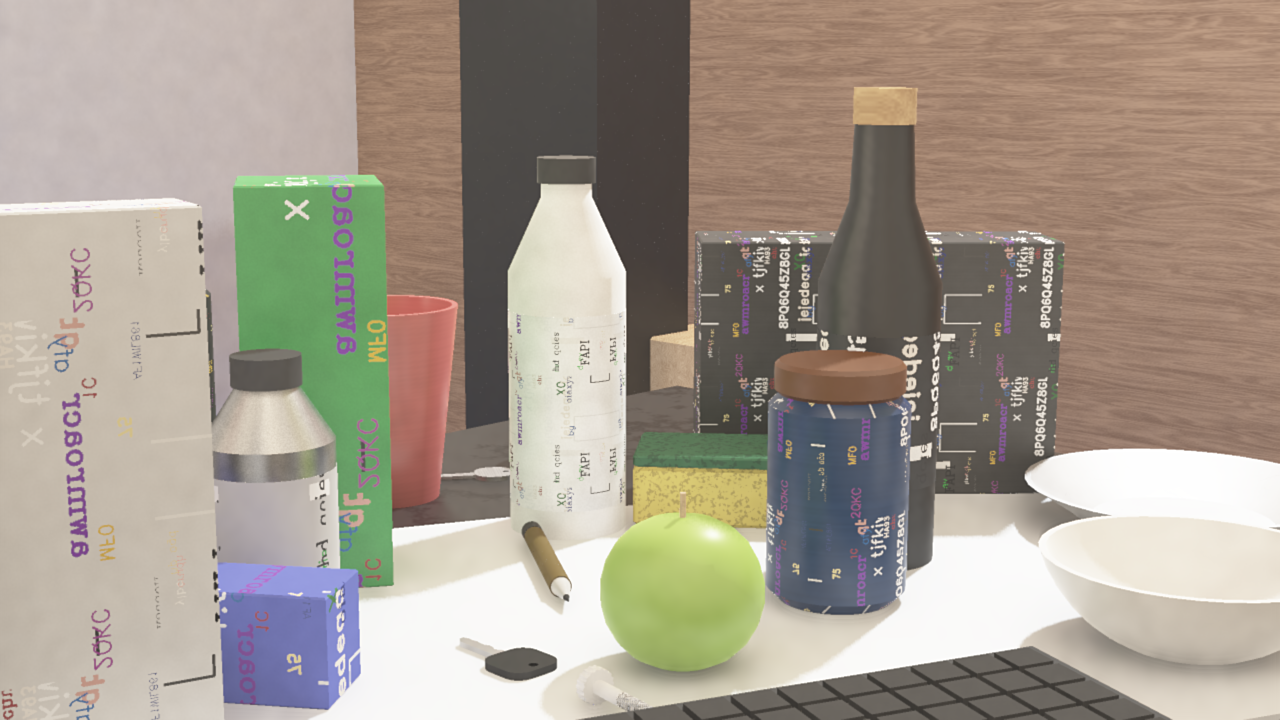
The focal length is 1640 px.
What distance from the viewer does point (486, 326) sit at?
2620 mm

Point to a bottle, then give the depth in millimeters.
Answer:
(274,467), 675 millimeters

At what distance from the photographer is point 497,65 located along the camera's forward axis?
8.287 feet

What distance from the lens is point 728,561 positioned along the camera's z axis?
642 mm

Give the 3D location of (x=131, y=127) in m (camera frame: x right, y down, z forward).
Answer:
(-1.265, -0.578, 4.080)

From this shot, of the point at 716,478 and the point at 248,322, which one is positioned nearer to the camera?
the point at 248,322

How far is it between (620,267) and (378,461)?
0.169 metres

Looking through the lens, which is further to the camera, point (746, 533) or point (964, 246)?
point (964, 246)

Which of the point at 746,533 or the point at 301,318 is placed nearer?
the point at 301,318

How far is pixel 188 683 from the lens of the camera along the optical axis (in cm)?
57.9

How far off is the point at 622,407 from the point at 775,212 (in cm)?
292.2

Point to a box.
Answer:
(336, 326)

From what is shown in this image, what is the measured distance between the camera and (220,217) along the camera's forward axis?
4.312 meters

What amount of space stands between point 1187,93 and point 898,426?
8.515ft

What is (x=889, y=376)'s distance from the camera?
2.348 feet

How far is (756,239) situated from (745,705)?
39.2 cm

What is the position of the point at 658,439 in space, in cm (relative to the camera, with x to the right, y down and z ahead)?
(1.0, 4.4, 90.5)

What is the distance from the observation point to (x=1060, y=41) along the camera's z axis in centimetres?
323.9

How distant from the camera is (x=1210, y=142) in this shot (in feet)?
10.085
